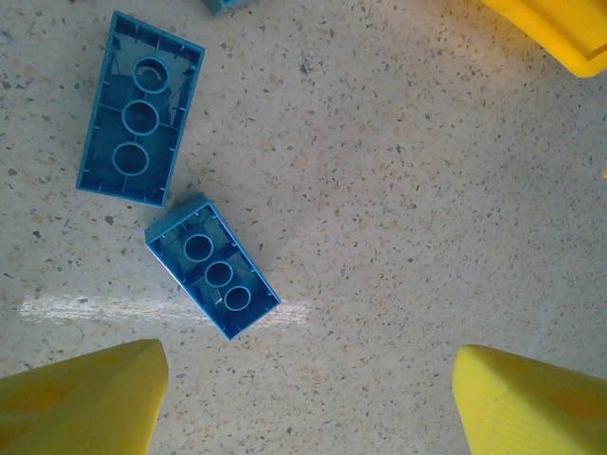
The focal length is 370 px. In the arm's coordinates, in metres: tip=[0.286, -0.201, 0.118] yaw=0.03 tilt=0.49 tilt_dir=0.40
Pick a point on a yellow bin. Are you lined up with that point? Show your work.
Yellow bin: pixel (570, 27)
Going straight down, the gripper lands at: (222, 250)
Gap right in the picture ≈ 0.186 m
Gap up in the picture ≈ 0.102 m
Picture right, in the arm's axes = (cos(yaw), sin(yaw)) = (cos(0.03), sin(0.03)) = (1.000, 0.030)
Picture up, in the arm's axes = (-sin(yaw), cos(yaw)) = (-0.030, 1.000)
Move = gap right × picture right + gap up × picture up = 0.186 × (1.000, 0.030) + 0.102 × (-0.030, 1.000) = (0.183, 0.108) m
Goal = tip + move = (0.286, -0.201) + (0.183, 0.108) = (0.469, -0.093) m
Distance to move = √(0.183² + 0.108²) = 0.212 m
Lined up (within 0.02 m)? 0.212 ≥ 0.02, so no
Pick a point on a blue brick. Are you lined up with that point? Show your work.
Blue brick: pixel (150, 68)
Going straight down, the gripper lands at: (222, 250)
Gap right in the picture ≈ -0.023 m
Gap up in the picture ≈ 0.077 m
Picture right, in the arm's axes = (cos(yaw), sin(yaw)) = (cos(0.03), sin(0.03)) = (1.000, 0.030)
Picture up, in the arm's axes = (-sin(yaw), cos(yaw)) = (-0.030, 1.000)
Move = gap right × picture right + gap up × picture up = -0.023 × (1.000, 0.030) + 0.077 × (-0.030, 1.000) = (-0.025, 0.076) m
Goal = tip + move = (0.286, -0.201) + (-0.025, 0.076) = (0.261, -0.125) m
Distance to move = √((-0.025)² + 0.076²) = 0.080 m
Lined up (within 0.02 m)? 0.080 ≥ 0.02, so no
